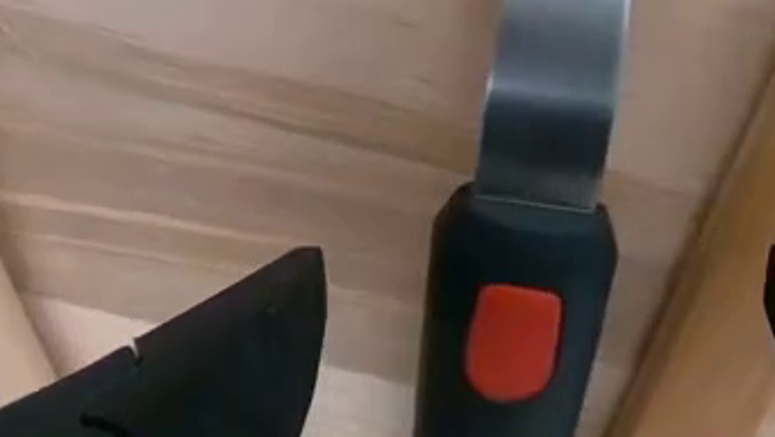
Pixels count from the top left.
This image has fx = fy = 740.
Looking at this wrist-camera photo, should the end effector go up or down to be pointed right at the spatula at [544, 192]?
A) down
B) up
B
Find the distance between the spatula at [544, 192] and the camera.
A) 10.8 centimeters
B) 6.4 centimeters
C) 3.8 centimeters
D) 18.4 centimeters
A
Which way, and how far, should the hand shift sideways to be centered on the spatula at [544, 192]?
Left: 0.2 centimeters
